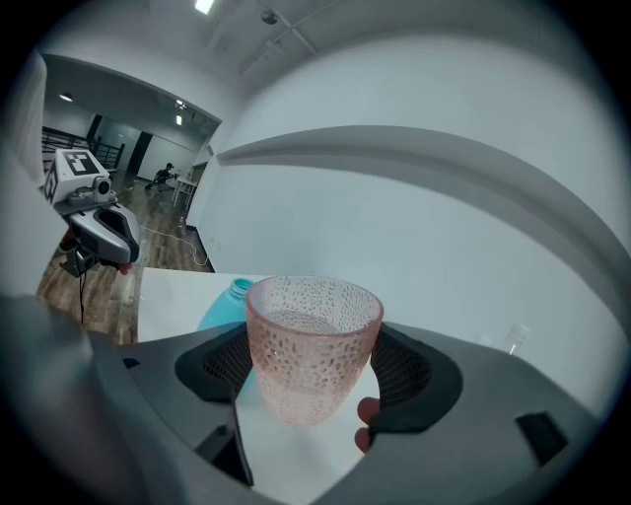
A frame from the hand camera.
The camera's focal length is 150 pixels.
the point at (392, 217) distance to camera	0.561 m
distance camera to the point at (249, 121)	1.495 m
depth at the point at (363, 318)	0.089 m
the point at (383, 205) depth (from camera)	0.592 m
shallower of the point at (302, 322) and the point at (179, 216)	The point at (302, 322)
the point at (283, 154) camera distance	1.110 m
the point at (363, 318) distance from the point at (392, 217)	0.583 m
